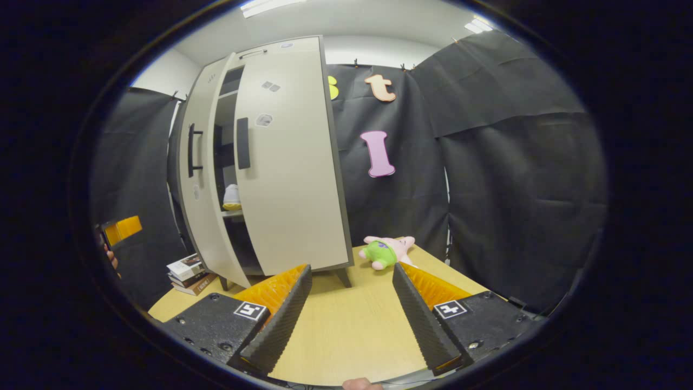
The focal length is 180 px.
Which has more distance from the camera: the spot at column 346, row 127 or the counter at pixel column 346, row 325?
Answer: The spot at column 346, row 127 sits farther back.
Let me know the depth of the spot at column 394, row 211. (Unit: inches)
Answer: 40.0 in or so.
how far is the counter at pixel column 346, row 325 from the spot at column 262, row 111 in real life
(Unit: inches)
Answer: roughly 26.0 in
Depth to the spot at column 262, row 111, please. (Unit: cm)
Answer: Estimated at 36.0 cm.
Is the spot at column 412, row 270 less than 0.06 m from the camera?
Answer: nope
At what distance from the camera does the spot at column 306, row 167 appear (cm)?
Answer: About 41.5 cm.
